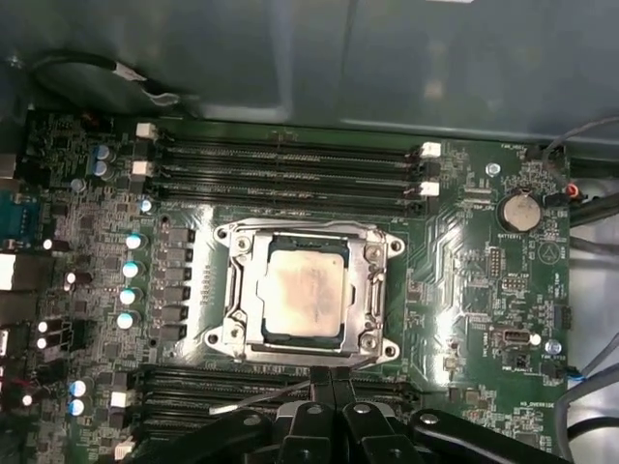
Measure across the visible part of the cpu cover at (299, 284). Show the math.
Physical span ≈ 7.5 cm
Endpoints: (296, 362), (302, 220)
Span in the image = √((302 - 296)² + (362 - 220)²) = 142 px
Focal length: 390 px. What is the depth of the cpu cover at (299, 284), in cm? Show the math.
Distance = focal length × physical span / span in the image = 390 × 7.5 / 142 = 20.6 cm
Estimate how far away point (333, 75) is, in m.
0.16
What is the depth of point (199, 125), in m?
0.21
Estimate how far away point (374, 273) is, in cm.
20.0
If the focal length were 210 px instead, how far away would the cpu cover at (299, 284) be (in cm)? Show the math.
Distance = focal length × physical span / span in the image = 210 × 7.5 / 142 = 11.1 cm
